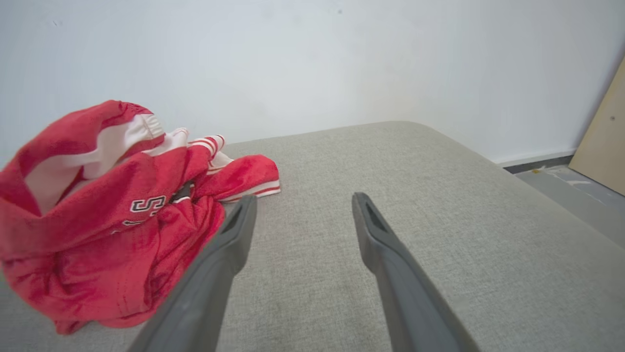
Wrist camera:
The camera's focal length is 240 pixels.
The point at (476, 55) appears at a camera distance of 0.60 m.
The point at (55, 233) appears at a camera distance of 0.14 m.
The point at (114, 12) appears at a camera distance of 0.45 m.
The point at (100, 143) appears at a camera distance of 0.16 m.
The point at (207, 29) appears at a camera distance of 0.49 m.
The point at (474, 109) appears at a camera distance of 0.68 m.
The point at (154, 140) sits 0.21 m from the camera.
